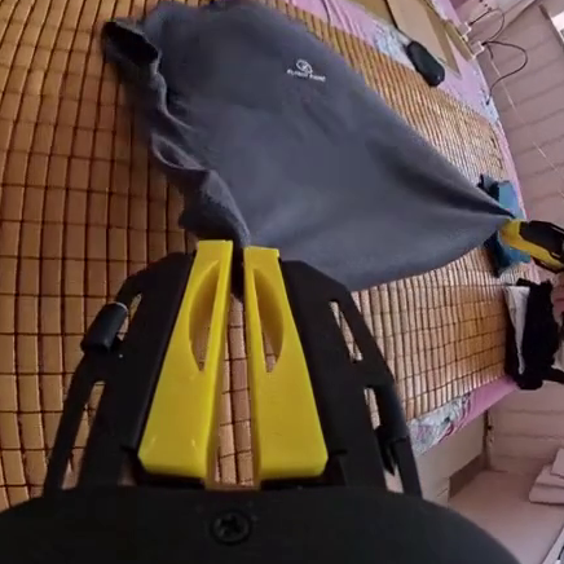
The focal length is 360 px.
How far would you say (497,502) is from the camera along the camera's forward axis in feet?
5.166

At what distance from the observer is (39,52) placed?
350mm

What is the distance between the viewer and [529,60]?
152.9cm

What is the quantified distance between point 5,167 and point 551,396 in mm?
2349

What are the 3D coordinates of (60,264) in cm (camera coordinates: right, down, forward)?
(-24.5, -1.4, 35.4)

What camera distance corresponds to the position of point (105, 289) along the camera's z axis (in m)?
0.380

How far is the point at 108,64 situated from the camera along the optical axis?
40.7cm

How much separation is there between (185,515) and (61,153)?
0.441 meters

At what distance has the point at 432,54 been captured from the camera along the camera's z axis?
1.042 meters

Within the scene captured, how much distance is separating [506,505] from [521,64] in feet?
7.723

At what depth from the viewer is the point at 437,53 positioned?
1075mm

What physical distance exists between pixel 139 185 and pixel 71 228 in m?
0.102

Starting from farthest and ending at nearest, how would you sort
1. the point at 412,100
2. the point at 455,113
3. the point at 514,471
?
the point at 514,471 > the point at 455,113 > the point at 412,100

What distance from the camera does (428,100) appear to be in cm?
93.4

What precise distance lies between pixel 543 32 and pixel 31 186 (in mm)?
2417

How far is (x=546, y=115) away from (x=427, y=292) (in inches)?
64.12

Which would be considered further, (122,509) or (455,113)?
(455,113)

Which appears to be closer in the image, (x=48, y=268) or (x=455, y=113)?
(x=48, y=268)

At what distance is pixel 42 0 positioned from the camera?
1.153 ft

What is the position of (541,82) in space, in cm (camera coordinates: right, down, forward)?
(145.7, -102.5, 151.0)

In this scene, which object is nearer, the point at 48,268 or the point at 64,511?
the point at 64,511

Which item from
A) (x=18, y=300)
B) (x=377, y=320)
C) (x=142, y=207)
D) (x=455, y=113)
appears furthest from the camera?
(x=455, y=113)

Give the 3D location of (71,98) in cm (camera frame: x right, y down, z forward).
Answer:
(-26.8, -23.1, 37.4)
